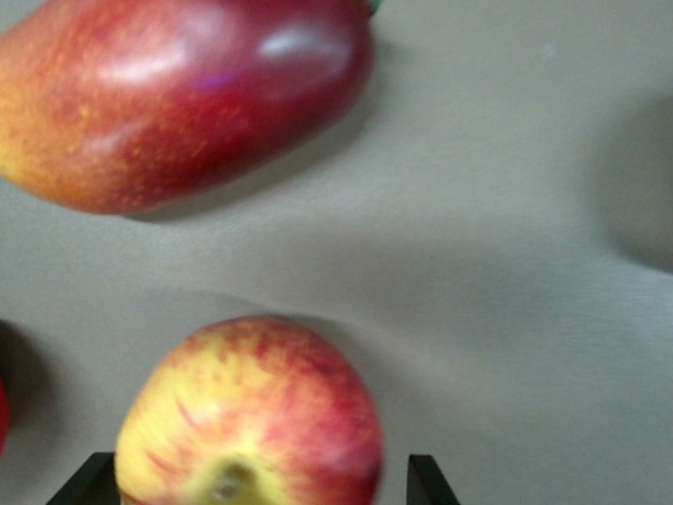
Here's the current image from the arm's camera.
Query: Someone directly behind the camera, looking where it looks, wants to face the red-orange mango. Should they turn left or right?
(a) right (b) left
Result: (b)
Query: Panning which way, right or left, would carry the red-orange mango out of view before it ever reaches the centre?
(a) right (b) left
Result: (a)
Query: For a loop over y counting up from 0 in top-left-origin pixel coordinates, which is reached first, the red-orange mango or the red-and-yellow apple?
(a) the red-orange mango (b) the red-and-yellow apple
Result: (a)
